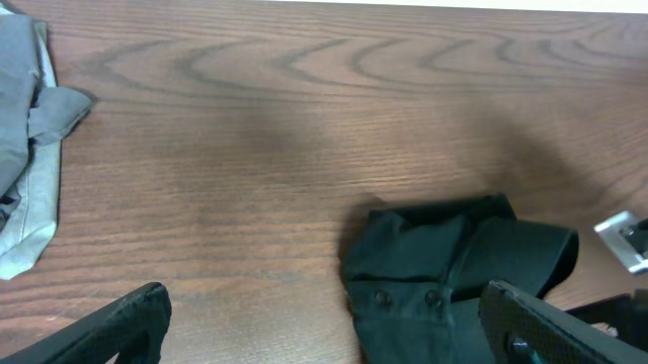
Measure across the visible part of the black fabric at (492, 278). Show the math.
True size ≈ 20.9 cm
Edge pixels: (349, 297), (572, 268)
Size in pixels = sqrt((572 - 349)^2 + (297 - 268)^2) = 225 px
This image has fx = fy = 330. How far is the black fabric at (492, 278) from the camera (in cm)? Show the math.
Distance from the camera = focal length * true size / size in pixels = 330 * 20.9 / 225 = 30.7 cm
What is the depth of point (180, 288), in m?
0.29
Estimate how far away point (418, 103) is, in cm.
42.9
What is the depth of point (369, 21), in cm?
45.8
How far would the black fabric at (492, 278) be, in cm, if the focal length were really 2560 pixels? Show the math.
Distance from the camera = focal length * true size / size in pixels = 2560 * 20.9 / 225 = 237.8 cm
